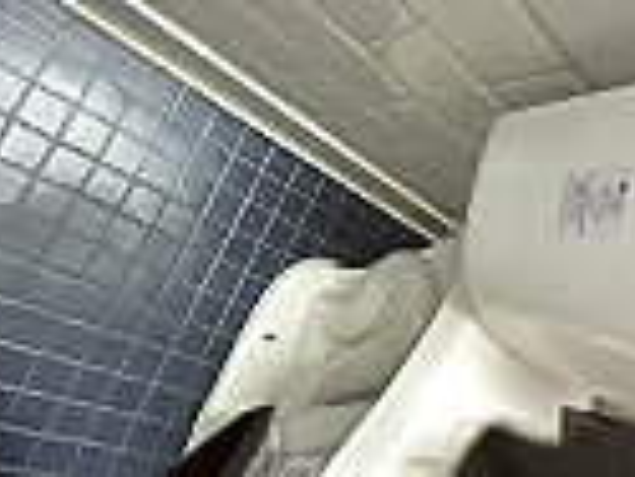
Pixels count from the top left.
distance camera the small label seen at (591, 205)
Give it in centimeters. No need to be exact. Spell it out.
twenty-seven centimetres
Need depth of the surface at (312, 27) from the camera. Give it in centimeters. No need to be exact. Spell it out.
forty-four centimetres
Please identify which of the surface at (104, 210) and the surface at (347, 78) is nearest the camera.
the surface at (347, 78)
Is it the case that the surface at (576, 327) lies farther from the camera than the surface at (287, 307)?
nope
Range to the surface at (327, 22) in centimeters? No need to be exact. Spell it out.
forty-two centimetres
